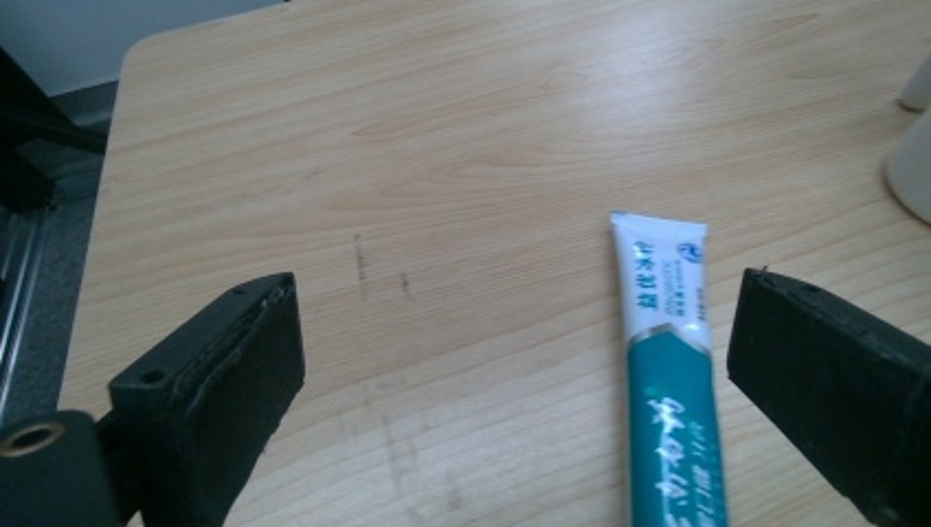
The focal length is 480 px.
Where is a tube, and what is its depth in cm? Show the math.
Location: (664, 374)
Edges: (627, 372), (713, 367)
Size in the image = sqrt((713 - 627)^2 + (372 - 367)^2) = 86 px
True size ≈ 3.4 cm
Distance = focal length * true size / size in the image = 480 * 3.4 / 86 = 19.0 cm
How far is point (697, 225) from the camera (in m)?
0.234
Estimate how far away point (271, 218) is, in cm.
27.0
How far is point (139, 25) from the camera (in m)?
1.179
